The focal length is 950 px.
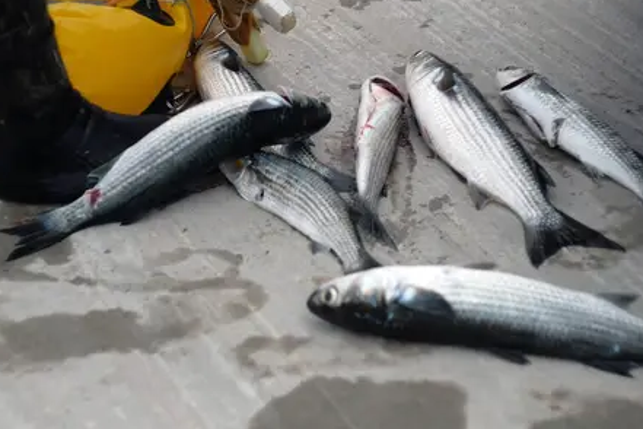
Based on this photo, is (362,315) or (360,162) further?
(360,162)

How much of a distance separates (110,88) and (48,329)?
86cm

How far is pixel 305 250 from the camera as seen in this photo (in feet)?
8.34

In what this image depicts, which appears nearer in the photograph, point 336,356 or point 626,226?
point 336,356

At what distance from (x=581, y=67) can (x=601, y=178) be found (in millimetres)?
636

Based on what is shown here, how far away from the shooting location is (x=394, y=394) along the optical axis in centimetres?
216

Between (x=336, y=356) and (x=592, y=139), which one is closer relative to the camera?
(x=336, y=356)

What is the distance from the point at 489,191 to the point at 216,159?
0.78m

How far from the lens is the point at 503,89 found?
3088 millimetres

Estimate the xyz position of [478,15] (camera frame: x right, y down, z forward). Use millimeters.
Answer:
(599, -757, 3595)

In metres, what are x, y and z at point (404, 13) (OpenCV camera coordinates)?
(0.32, -0.76, 3.58)

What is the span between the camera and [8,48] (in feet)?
7.91

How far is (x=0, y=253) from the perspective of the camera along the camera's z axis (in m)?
2.48

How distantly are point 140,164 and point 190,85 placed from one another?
2.13 feet

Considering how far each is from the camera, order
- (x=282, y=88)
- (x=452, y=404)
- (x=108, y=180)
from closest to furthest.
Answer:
(x=452, y=404), (x=108, y=180), (x=282, y=88)

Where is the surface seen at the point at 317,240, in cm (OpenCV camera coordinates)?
(-1, 7, 255)

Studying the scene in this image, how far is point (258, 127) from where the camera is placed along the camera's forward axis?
2.64 m

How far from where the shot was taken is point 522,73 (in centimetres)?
308

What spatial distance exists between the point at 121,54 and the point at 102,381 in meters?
1.05

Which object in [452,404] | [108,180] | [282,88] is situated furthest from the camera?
[282,88]

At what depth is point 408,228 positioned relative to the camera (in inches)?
104

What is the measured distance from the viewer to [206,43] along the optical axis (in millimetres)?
3134

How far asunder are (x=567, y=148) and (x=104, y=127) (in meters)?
1.38
